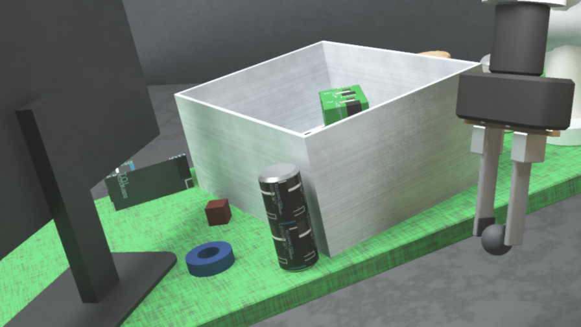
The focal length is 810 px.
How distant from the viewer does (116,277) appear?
110.0cm

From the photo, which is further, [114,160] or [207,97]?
[207,97]

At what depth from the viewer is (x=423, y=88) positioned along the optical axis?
1085 millimetres

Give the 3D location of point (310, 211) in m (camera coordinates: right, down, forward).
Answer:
(0.027, 0.063, 1.061)

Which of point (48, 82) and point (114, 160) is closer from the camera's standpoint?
point (48, 82)

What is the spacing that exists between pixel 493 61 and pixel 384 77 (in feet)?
1.701

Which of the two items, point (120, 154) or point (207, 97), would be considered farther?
point (207, 97)

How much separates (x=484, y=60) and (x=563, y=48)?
0.146 metres

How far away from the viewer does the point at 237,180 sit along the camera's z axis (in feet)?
4.056

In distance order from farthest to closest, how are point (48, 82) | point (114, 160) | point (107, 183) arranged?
point (107, 183), point (114, 160), point (48, 82)

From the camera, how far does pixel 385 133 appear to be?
1067 millimetres

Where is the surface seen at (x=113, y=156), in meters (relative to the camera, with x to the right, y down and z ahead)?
(-0.251, -0.010, 1.153)

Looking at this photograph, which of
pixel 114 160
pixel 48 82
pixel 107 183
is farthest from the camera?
pixel 107 183

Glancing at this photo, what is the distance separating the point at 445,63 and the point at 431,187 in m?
0.190

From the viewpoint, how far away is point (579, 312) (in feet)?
6.953

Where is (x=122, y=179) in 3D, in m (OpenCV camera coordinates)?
(-0.280, 0.027, 1.362)

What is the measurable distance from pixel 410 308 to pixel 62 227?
146.1 centimetres

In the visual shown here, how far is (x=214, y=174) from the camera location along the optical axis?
4.292 feet

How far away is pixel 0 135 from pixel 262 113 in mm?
555

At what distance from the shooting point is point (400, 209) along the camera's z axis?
43.58 inches

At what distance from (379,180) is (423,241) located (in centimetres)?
9.9

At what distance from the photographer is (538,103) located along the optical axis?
771 mm

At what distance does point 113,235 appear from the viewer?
128.1cm
